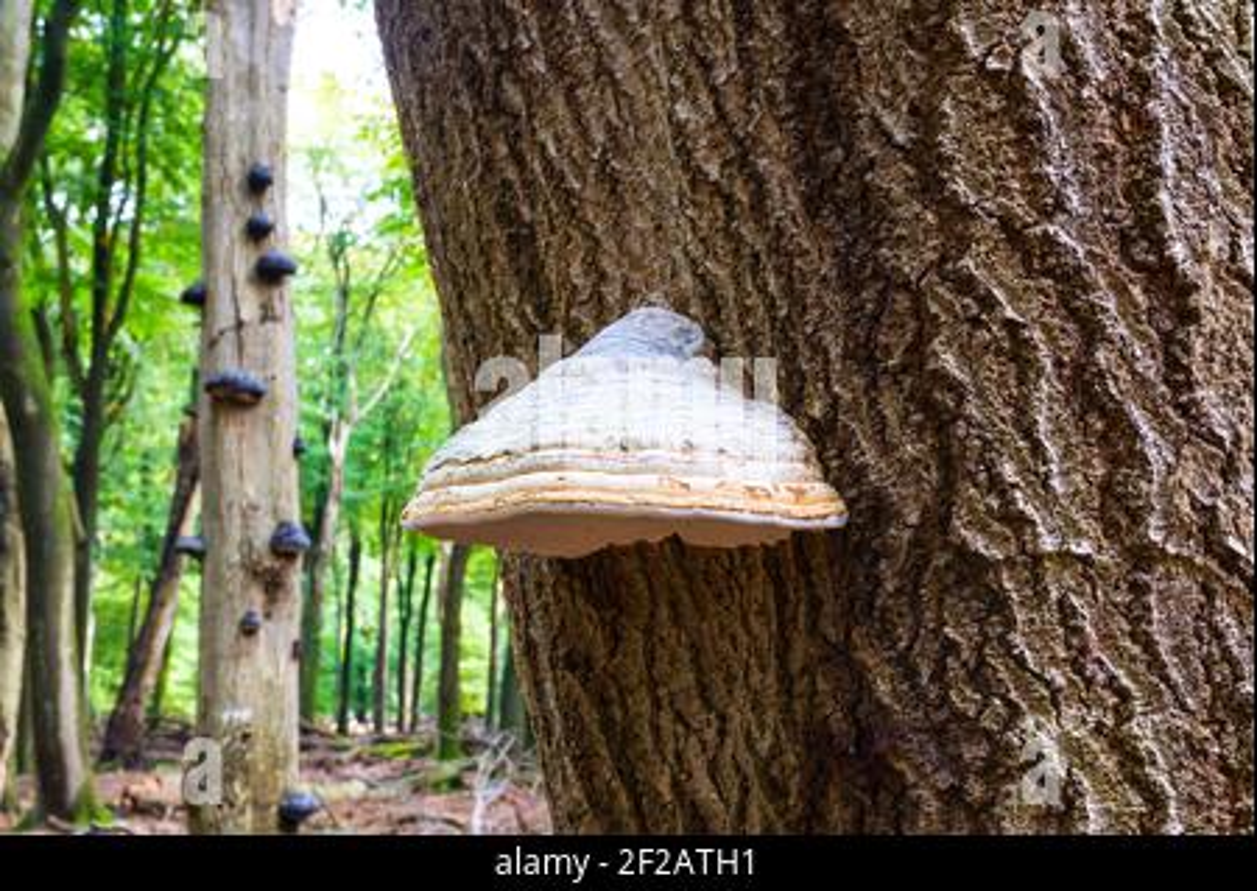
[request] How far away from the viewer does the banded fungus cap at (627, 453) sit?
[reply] Around 96.3 cm.
